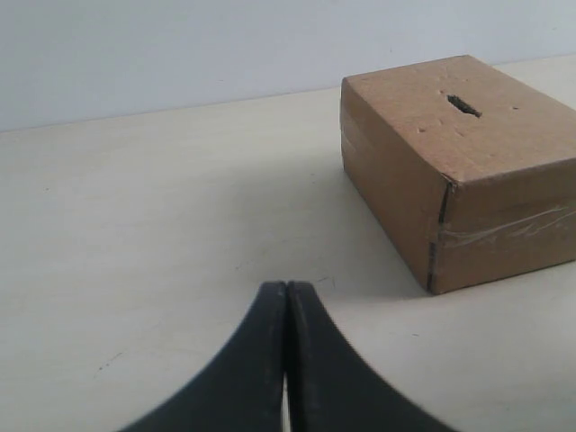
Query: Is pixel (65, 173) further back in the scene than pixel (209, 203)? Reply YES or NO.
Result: YES.
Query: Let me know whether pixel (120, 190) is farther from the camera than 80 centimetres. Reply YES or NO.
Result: NO.
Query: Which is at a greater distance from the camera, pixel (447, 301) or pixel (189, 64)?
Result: Pixel (189, 64).
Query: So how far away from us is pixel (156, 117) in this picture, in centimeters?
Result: 64.5 centimetres.
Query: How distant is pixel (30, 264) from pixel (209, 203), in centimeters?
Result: 17.0 centimetres.
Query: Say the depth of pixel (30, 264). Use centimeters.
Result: 40.6 centimetres.
